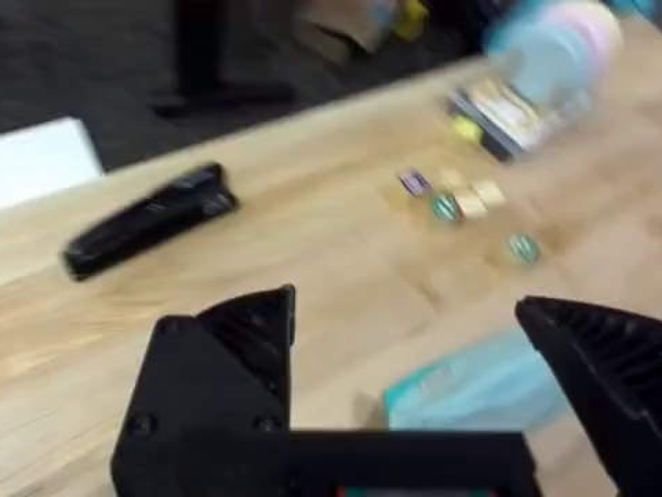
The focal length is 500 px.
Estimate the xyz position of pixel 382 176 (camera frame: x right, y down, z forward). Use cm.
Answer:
(5.9, -8.4, 59.0)

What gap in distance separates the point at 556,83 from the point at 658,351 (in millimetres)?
562

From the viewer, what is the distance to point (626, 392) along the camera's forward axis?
0.510ft

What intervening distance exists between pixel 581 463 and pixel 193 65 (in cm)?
150.1

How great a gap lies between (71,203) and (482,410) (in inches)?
17.38

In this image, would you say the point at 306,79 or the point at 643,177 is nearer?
the point at 643,177

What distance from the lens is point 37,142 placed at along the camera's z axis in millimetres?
810

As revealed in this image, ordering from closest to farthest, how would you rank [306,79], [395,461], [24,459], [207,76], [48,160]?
[395,461] < [24,459] < [48,160] < [207,76] < [306,79]

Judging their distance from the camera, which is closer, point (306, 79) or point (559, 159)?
point (559, 159)

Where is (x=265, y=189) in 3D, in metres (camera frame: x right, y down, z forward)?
(-0.073, -0.065, 0.550)

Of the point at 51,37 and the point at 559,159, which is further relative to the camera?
the point at 51,37

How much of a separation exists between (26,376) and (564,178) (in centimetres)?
62.8

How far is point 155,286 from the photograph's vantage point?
47.5 cm

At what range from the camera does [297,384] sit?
46.2 centimetres

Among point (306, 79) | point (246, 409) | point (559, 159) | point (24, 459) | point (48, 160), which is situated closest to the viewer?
point (246, 409)

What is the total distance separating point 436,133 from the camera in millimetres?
636

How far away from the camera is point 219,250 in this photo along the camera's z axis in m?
0.506

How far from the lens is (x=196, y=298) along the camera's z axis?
47.8cm

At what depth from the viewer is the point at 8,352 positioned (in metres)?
0.421

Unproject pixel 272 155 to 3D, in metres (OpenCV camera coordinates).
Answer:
(-0.068, -0.107, 0.573)

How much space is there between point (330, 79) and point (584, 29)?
1296 mm

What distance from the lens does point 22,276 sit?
17.84 inches

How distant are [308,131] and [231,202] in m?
0.137
